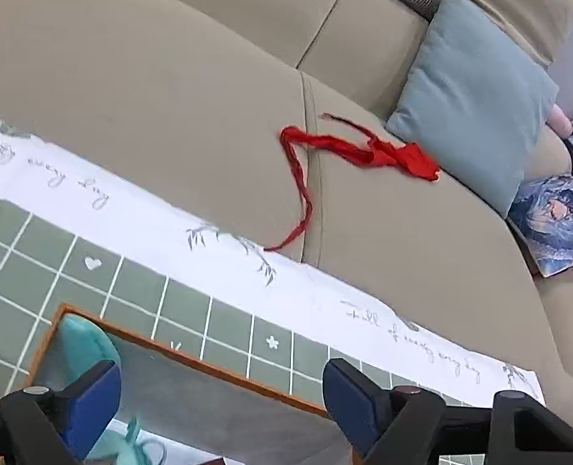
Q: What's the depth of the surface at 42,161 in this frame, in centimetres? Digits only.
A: 41.9
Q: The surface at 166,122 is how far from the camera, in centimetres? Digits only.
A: 58.8
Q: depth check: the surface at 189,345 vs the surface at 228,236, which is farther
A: surface at 228,236
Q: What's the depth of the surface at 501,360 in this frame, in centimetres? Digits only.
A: 71.6
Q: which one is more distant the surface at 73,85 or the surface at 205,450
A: surface at 73,85
